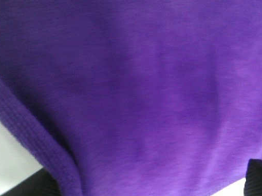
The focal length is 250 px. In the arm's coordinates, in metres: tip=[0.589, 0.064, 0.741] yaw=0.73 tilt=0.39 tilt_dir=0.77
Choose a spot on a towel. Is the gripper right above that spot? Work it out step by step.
Towel: pixel (158, 92)
Where the gripper would land: (147, 166)
Gap right in the picture: about 0.006 m
Gap up in the picture: about 0.038 m
Picture right, in the arm's axes = (cos(yaw), sin(yaw)) = (cos(0.73), sin(0.73)) = (0.745, 0.667)
Picture up, in the arm's axes = (-sin(yaw), cos(yaw)) = (-0.667, 0.745)
Move = gap right * picture right + gap up * picture up = 0.006 * (0.745, 0.667) + 0.038 * (-0.667, 0.745) = (-0.021, 0.032) m
Goal = tip + move = (0.589, 0.064) + (-0.021, 0.032) = (0.568, 0.096) m
Length of the move = sqrt((-0.021)^2 + 0.032^2) = 0.038 m
Lined up (within 0.02 m)? 0.038 >= 0.02, so no
